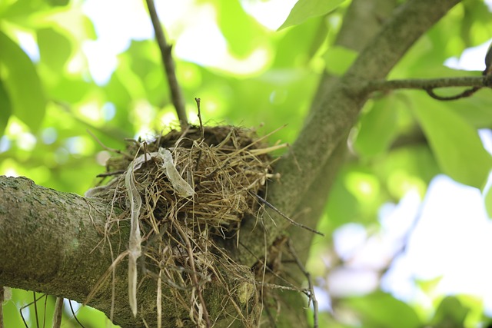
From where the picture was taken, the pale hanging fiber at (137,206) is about 0.526 meters away.
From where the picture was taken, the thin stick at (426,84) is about 0.613 meters away.
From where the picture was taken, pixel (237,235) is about 0.578 meters away.
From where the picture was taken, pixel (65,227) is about 0.501 meters away.
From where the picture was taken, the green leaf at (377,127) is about 0.781 meters away.
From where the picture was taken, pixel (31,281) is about 0.496 meters away.
